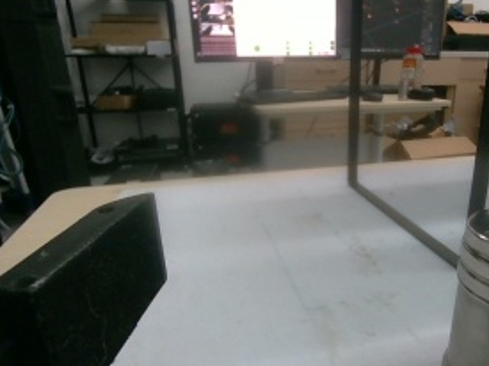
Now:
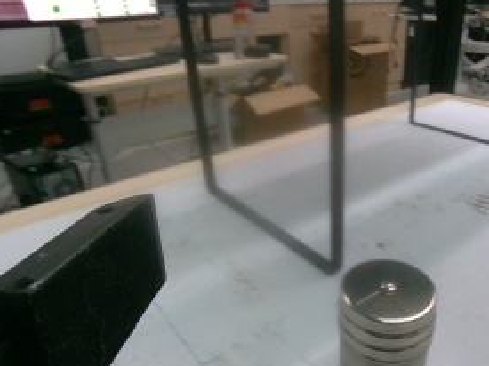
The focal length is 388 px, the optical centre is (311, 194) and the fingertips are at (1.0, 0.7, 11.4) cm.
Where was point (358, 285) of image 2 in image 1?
out of view
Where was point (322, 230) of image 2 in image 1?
[457, 232]
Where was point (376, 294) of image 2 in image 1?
out of view
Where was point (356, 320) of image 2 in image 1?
[481, 250]
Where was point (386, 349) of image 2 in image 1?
out of view
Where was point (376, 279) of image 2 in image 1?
out of view
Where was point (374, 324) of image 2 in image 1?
out of view
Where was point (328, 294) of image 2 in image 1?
[449, 283]
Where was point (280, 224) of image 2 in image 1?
[412, 219]
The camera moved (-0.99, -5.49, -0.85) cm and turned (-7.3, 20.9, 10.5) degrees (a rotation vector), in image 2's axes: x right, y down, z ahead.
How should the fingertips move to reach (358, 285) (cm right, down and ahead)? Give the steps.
In image 1: out of view, so can't triangulate
Depth by eye ≈ 16.5 cm
Right of the camera = (x - centre x) * depth / focal length = (358 - 311) * 16.5 / 388 = 2.0 cm
Down from the camera = (y - centre y) * depth / focal length = (285 - 194) * 16.5 / 388 = 3.9 cm
Offset = (right, down, depth) - fingertips = (2.0, 3.9, 16.5) - (1.0, 0.7, 11.4) = (1.0, 3.2, 5.1) cm
Between the fingers? no
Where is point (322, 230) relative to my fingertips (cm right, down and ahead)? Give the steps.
In image 1: (457, 232)
Lens distortion: small
Corrected for the turn = (457, 232) rotated by (7.3, -20.9, -10.5) degrees = (309, 168)
Parallax in y = 168 - 230 = -62 px
Pixels from centre = 168 - 194 = -26 px
Depth = (focal length * move down - pixels from centre * move ahead) / parallax = (388 * (-5.49) - (-26) * (-0.85)) / (-62) = (-2130.12 - 22.1) / (-62) = -2152.22 / (-62) = 34.7 cm
Right of the camera = (x - centre x) * depth / focal length = (322 - 311) * 34.7 / 388 = 1.0 cm
Down from the camera = (y - centre y) * depth / focal length = (230 - 194) * 34.7 / 388 = 3.2 cm
Offset = (right, down, depth) - fingertips = (1.0, 3.2, 34.7) - (1.0, 0.7, 11.4) = (0.0, 2.5, 23.3) cm
Between the fingers? no
